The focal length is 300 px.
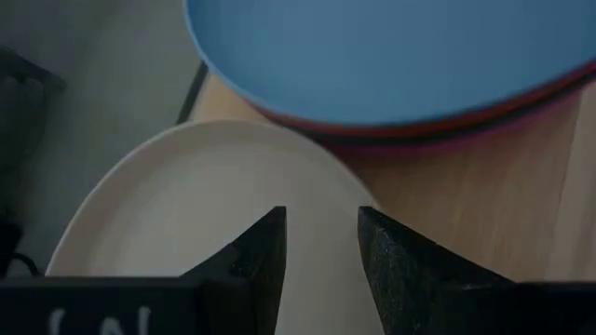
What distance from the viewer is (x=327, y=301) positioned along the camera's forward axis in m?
0.12

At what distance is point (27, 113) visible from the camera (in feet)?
6.56

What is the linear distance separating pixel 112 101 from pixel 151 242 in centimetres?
188.2

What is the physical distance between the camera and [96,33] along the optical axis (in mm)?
1970

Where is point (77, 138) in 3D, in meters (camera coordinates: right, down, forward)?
(-1.280, -0.186, 1.716)

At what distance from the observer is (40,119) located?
6.297 ft

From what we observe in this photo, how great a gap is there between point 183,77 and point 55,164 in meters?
0.95

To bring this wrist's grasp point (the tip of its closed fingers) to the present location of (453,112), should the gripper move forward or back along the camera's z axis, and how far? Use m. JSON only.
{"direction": "back", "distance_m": 0.022}

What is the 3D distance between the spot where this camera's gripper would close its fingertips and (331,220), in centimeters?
1.8

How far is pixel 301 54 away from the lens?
136 millimetres

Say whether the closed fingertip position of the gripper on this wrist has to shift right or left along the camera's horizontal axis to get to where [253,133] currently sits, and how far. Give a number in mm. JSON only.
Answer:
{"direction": "left", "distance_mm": 31}

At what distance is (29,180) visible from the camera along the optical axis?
1.77 meters

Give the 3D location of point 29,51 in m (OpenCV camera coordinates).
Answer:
(-2.037, -0.894, 2.245)

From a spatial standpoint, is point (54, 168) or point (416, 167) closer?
point (416, 167)

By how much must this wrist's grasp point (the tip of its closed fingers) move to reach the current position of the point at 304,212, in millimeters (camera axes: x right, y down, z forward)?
(-8, -1, 23)

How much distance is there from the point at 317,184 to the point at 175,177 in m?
0.07

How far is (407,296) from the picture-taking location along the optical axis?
0.07 metres

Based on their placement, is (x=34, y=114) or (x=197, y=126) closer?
(x=197, y=126)

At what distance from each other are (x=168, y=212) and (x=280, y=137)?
7.4 centimetres

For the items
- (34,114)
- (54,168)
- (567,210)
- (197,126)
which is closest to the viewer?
(567,210)

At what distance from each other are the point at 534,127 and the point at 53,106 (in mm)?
2479

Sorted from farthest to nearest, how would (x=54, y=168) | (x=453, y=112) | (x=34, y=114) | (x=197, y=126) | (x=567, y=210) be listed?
(x=34, y=114) > (x=54, y=168) > (x=197, y=126) > (x=567, y=210) > (x=453, y=112)

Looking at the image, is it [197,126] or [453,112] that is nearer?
[453,112]

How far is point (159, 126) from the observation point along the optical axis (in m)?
1.50

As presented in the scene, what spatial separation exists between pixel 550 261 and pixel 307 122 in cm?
9.7

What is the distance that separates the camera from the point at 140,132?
5.025 ft

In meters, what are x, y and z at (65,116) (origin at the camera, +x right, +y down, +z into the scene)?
(-1.437, -0.329, 1.826)
